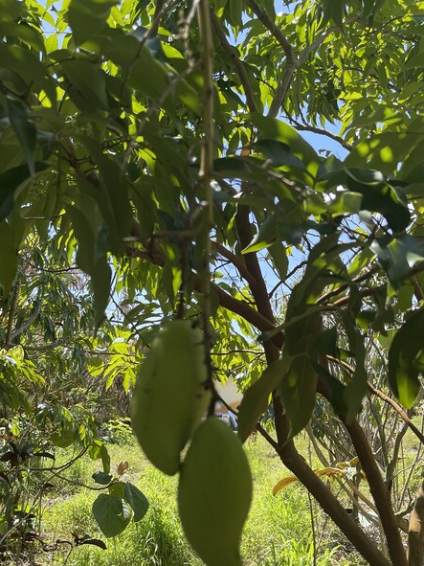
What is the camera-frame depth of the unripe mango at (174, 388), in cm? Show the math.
Edges: (191, 324), (151, 464)
True size parallel to the image plane ≈ 10.4 cm
Size in pixels = √((191 - 151)² + (464 - 324)²) = 146 px
Focal length ≈ 620 px
Distance = focal length × true size / size in pixels = 620 × 10.4 / 146 = 44.2 cm
